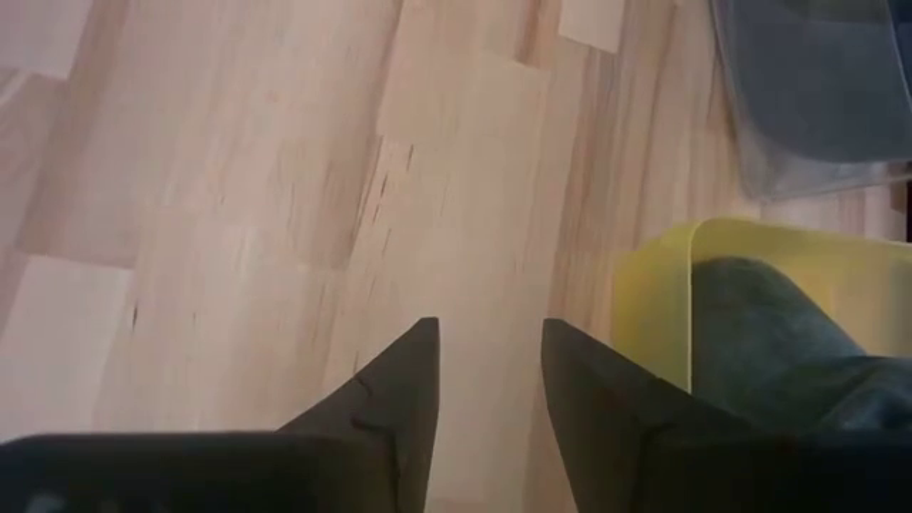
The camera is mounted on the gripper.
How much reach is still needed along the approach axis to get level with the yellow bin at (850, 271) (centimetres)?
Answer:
Along the tool axis, the yellow bin at (850, 271) sits beyond the tool tip by 18.5 centimeters.
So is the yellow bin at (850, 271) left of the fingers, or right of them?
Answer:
For alignment with the yellow bin at (850, 271), the direction of travel is right.
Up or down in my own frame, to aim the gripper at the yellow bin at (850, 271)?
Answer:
In the tool frame, pointing straight at the yellow bin at (850, 271) requires the gripper to move down.
